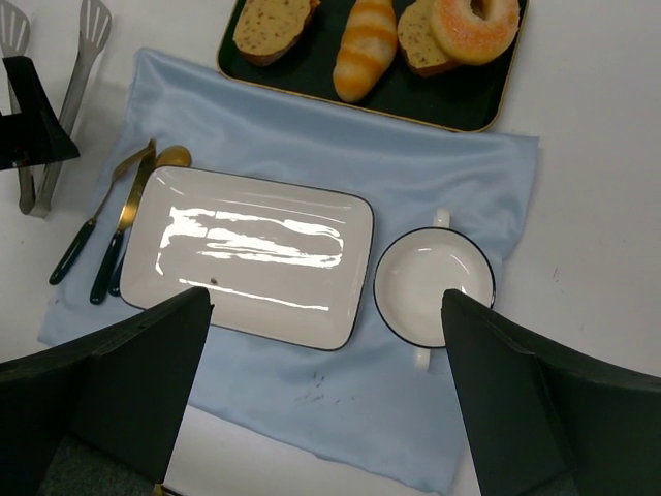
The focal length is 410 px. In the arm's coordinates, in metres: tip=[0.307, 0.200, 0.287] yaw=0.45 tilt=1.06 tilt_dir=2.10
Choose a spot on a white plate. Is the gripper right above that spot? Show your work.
White plate: at (279, 250)
Spot straight below the gripper: (373, 310)
Offset right in the image ≈ -0.094 m
Offset up in the image ≈ 0.060 m
Image right, in the arm's axes = (cos(yaw), sin(yaw)) = (cos(0.45), sin(0.45)) = (0.900, 0.435)
Image up, in the arm's axes = (-sin(yaw), cos(yaw)) = (-0.435, 0.900)
Move = offset right × image right + offset up × image up = -0.094 × (0.900, 0.435) + 0.060 × (-0.435, 0.900) = (-0.111, 0.013) m
New position = tip + move = (0.307, 0.200) + (-0.111, 0.013) = (0.196, 0.213) m
Length of the move = √((-0.111)² + 0.013²) = 0.112 m
Lined up (within 0.02 m)? 0.112 ≥ 0.02, so no
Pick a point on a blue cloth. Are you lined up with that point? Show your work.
Blue cloth: at (356, 405)
Spot straight below the gripper: (373, 310)
Offset right in the image ≈ -0.018 m
Offset up in the image ≈ -0.091 m
Image right, in the arm's axes = (cos(yaw), sin(yaw)) = (cos(0.45), sin(0.45)) = (0.900, 0.435)
Image up, in the arm's axes = (-sin(yaw), cos(yaw)) = (-0.435, 0.900)
Move = offset right × image right + offset up × image up = -0.018 × (0.900, 0.435) + (-0.091) × (-0.435, 0.900) = (0.023, -0.090) m
New position = tip + move = (0.307, 0.200) + (0.023, -0.090) = (0.330, 0.110) m
Length of the move = √(0.023² + (-0.090)²) = 0.093 m
Lined up (within 0.02 m)? 0.093 ≥ 0.02, so no
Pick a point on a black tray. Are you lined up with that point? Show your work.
Black tray: at (460, 98)
Spot straight below the gripper: (373, 310)
Offset right in the image ≈ 0.094 m
Offset up in the image ≈ 0.221 m
Image right, in the arm's axes = (cos(yaw), sin(yaw)) = (cos(0.45), sin(0.45)) = (0.900, 0.435)
Image up, in the arm's axes = (-sin(yaw), cos(yaw)) = (-0.435, 0.900)
Move = offset right × image right + offset up × image up = 0.094 × (0.900, 0.435) + 0.221 × (-0.435, 0.900) = (-0.012, 0.240) m
New position = tip + move = (0.307, 0.200) + (-0.012, 0.240) = (0.295, 0.440) m
Length of the move = √((-0.012)² + 0.240²) = 0.240 m
Lined up (within 0.02 m)? 0.240 ≥ 0.02, so no
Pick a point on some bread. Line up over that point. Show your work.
Bread: at (270, 28)
Spot straight below the gripper: (373, 310)
Offset right in the image ≈ -0.107 m
Offset up in the image ≈ 0.305 m
Image right, in the arm's axes = (cos(yaw), sin(yaw)) = (cos(0.45), sin(0.45)) = (0.900, 0.435)
Image up, in the arm's axes = (-sin(yaw), cos(yaw)) = (-0.435, 0.900)
Move = offset right × image right + offset up × image up = -0.107 × (0.900, 0.435) + 0.305 × (-0.435, 0.900) = (-0.229, 0.228) m
New position = tip + move = (0.307, 0.200) + (-0.229, 0.228) = (0.078, 0.428) m
Length of the move = √((-0.229)² + 0.228²) = 0.323 m
Lined up to begin with (within 0.02 m)? 0.323 ≥ 0.02, so no
